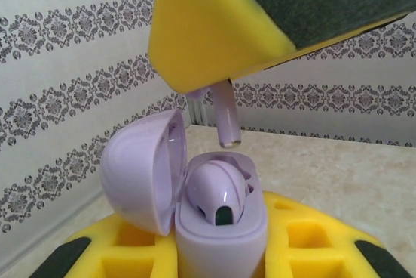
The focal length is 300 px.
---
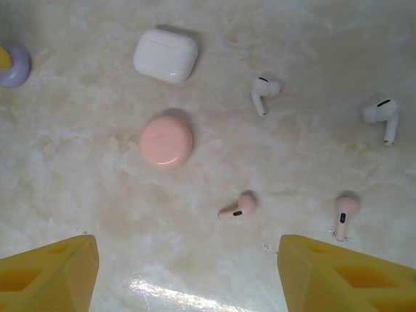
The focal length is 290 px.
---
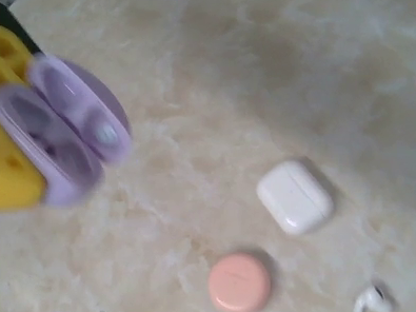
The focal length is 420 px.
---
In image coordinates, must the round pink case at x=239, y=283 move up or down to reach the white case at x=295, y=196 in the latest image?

up

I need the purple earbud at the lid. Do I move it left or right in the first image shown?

left

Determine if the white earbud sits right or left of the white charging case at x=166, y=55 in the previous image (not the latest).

right

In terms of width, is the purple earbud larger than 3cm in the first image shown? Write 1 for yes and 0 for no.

0

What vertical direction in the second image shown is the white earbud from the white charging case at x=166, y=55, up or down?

down

